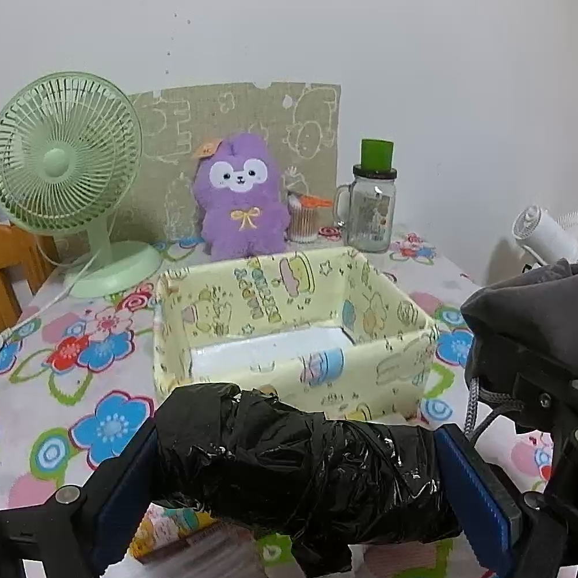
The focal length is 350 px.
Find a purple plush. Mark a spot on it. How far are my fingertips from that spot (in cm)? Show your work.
Where the fingertips would meet: at (298, 417), depth ~ 13.1 cm
Purple plush: at (236, 186), depth ~ 50.4 cm
Forward = object depth - fingertip depth = 50.4 - 13.1 = 37.3 cm
Right of the fingertips ~ -9.5 cm
Down from the fingertips ~ -24.5 cm
Distance = sqrt(forward**2 + right**2 + down**2) = sqrt(37.3**2 + (-9.5)**2 + (-24.5)**2) = 45.6 cm
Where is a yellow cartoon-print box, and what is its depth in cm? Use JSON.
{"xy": [322, 308], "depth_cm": 37.4}
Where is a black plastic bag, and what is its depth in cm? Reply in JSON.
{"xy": [242, 456], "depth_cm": 9.3}
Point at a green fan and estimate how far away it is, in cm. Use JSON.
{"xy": [63, 149], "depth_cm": 30.3}
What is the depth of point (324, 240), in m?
0.620
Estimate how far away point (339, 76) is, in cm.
51.9
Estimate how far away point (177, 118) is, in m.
0.506
